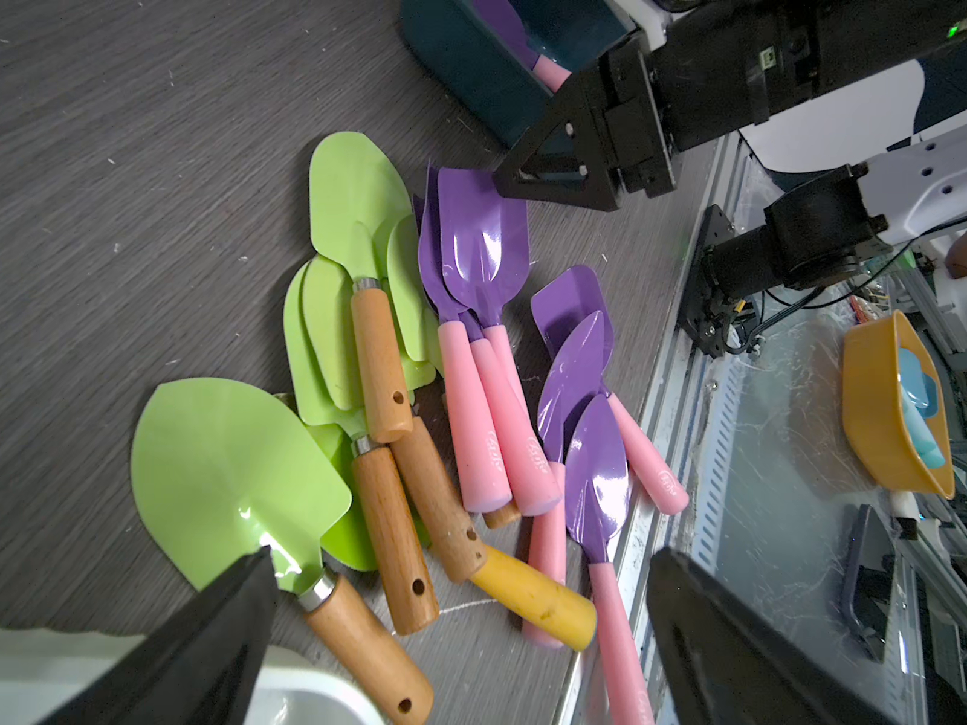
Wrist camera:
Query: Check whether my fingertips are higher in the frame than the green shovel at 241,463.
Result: no
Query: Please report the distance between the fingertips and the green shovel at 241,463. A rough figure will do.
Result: 5 inches
